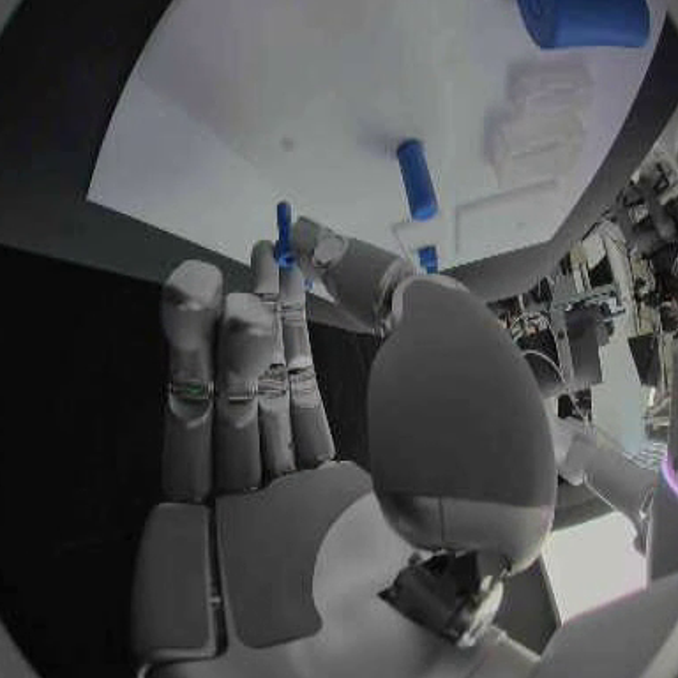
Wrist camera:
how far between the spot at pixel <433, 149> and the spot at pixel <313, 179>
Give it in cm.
8.6 cm
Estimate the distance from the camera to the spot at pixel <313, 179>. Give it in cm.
15.0 cm
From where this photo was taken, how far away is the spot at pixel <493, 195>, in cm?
18.5 cm
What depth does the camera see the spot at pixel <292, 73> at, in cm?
7.9 cm
